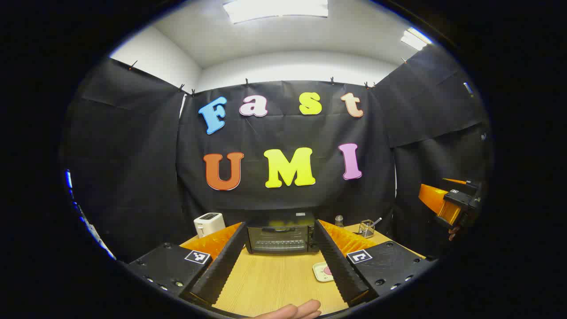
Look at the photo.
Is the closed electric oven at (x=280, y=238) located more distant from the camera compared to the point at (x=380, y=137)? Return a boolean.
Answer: false
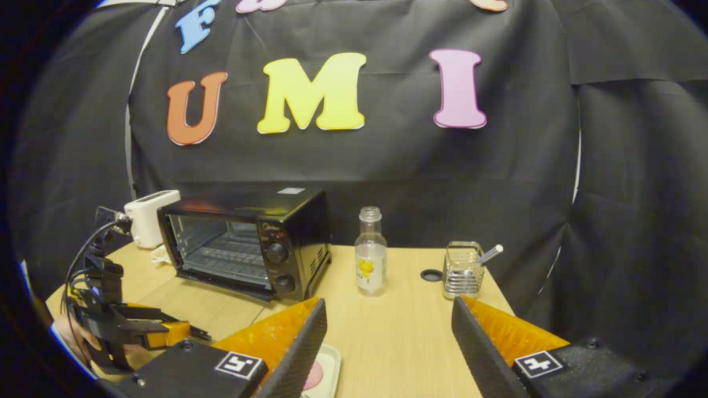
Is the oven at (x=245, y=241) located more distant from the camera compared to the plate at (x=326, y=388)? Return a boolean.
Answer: true
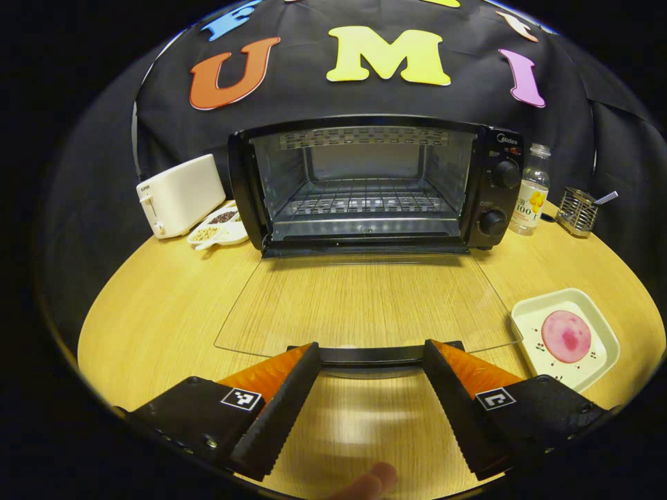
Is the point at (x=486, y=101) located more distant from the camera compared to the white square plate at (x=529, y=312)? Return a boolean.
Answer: true
